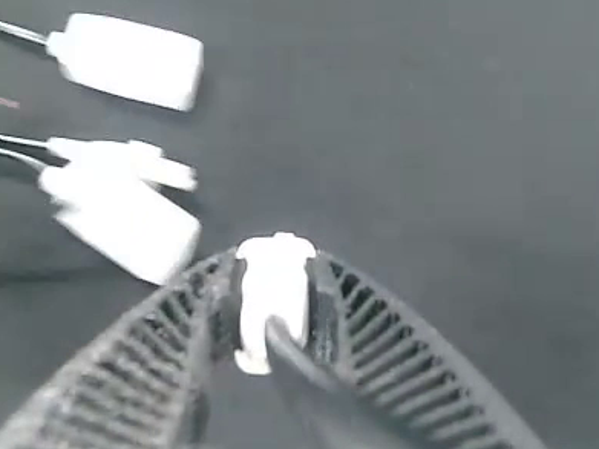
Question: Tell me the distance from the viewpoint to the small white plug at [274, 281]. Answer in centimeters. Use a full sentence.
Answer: The camera is separated from the small white plug at [274, 281] by 12.5 cm.

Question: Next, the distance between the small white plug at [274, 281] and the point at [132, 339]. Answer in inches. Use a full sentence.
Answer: The vector from the small white plug at [274, 281] to the point at [132, 339] has a length of 1.2 in.

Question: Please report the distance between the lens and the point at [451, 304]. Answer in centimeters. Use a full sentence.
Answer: The distance from the camera to the point at [451, 304] is 30.2 cm.

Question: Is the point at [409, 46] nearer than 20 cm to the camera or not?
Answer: No.

